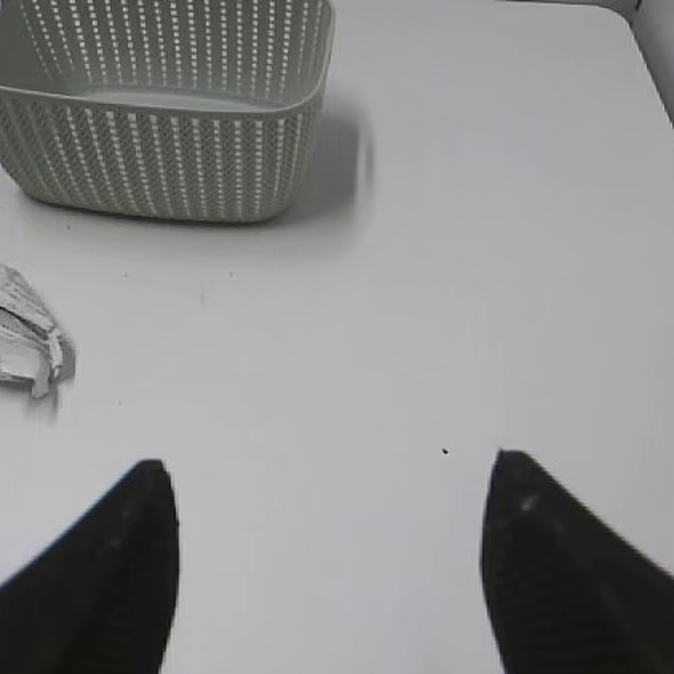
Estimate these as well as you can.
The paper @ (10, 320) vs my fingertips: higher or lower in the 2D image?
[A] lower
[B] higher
[B]
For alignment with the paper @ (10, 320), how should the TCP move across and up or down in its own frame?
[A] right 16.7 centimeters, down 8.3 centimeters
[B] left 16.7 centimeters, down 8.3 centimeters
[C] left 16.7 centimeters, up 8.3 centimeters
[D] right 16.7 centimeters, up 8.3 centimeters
[B]
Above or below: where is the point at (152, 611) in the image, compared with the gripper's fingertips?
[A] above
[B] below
[B]
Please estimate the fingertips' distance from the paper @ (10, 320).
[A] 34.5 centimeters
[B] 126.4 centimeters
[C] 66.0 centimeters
[A]
